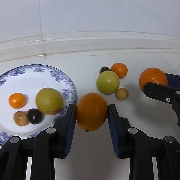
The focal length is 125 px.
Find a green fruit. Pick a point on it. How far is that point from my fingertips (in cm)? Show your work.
Where the fingertips would meet: pixel (91, 108), depth ≈ 13.1 cm
Green fruit: pixel (107, 82), depth ≈ 24.6 cm
Ahead = object depth - fingertip depth = 24.6 - 13.1 = 11.5 cm
Right of the fingertips ≈ 3.2 cm
Down from the fingertips ≈ -2.2 cm
Total distance = √(ahead² + right² + down²) = √(11.5² + 3.2² + (-2.2)²) = 12.1 cm
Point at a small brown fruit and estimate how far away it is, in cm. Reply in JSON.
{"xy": [122, 93], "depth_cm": 24.5}
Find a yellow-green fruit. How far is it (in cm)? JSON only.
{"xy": [49, 100], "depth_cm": 19.0}
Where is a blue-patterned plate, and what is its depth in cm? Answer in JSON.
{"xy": [52, 73], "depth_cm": 28.8}
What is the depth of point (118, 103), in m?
0.25
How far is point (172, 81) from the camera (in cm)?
15.5
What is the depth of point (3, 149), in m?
0.05
